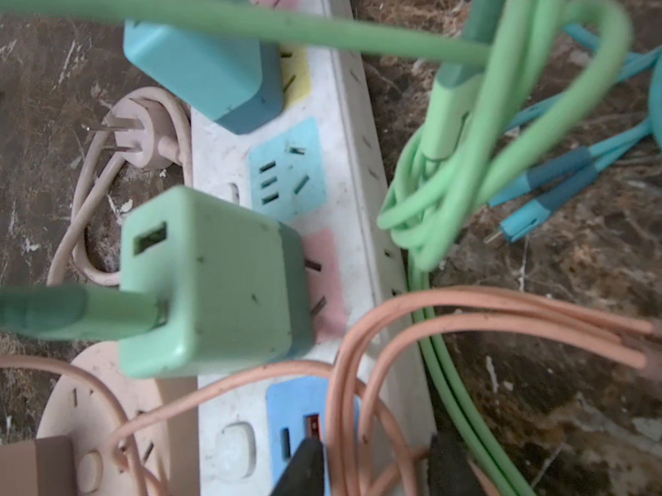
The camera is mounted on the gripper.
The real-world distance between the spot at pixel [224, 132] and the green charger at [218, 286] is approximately 3.6 in.
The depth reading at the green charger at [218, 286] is 3.5 in.
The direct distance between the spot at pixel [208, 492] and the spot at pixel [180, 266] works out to 3.3 in.
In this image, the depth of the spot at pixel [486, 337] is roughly 4.5 in.
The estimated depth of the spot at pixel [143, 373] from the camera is 3.4 in.
